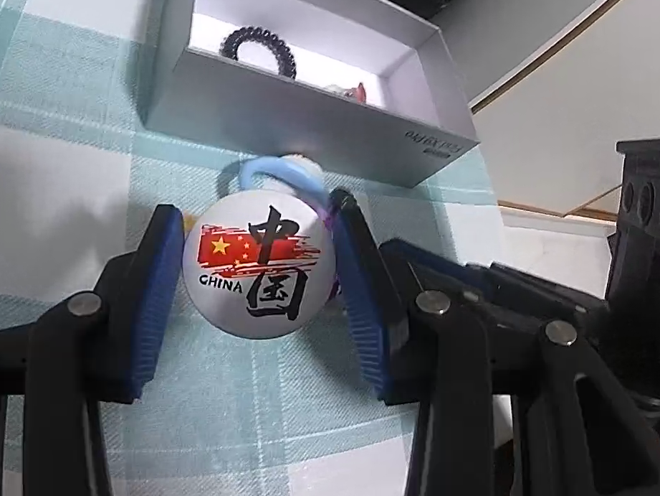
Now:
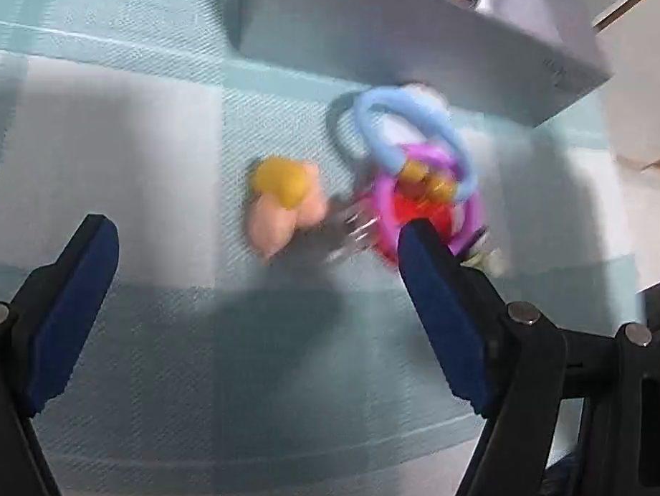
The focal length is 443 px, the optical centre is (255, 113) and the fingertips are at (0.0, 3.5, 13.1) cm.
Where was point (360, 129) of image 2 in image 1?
[244, 191]
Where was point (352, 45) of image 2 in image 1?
[241, 123]
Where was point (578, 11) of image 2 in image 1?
[453, 87]
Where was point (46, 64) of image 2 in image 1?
out of view
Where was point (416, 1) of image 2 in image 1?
[292, 92]
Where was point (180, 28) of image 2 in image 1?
[100, 104]
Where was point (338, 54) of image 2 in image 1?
[229, 129]
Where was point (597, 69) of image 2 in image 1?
[465, 139]
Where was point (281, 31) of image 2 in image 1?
[181, 111]
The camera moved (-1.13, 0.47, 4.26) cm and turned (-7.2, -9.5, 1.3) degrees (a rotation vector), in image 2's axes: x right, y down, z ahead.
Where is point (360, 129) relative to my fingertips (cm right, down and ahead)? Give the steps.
Match in image 1: (244, 191)
Lens distortion: too large to triangulate
Depth by eye ≈ 16.0 cm
Right of the camera = (x - centre x) · depth / focal length = (360 - 255) · 16.0 / 443 = 3.8 cm
Down from the camera = (y - centre y) · depth / focal length = (129 - 113) · 16.0 / 443 = 0.6 cm
From the fingertips = (right, down, depth) - fingertips = (3.8, 0.6, 16.0) - (0.0, 3.5, 13.1) = (3.8, -2.9, 2.9) cm
Between the fingers? no
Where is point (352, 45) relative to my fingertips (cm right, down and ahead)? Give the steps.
Match in image 1: (241, 123)
Lens distortion: too large to triangulate
Depth by eye ≈ 16.9 cm
Right of the camera = (x - centre x) · depth / focal length = (352 - 255) · 16.9 / 443 = 3.7 cm
Down from the camera = (y - centre y) · depth / focal length = (45 - 113) · 16.9 / 443 = -2.6 cm
From the fingertips = (right, down, depth) - fingertips = (3.7, -2.6, 16.9) - (0.0, 3.5, 13.1) = (3.7, -6.1, 3.8) cm
Between the fingers? no
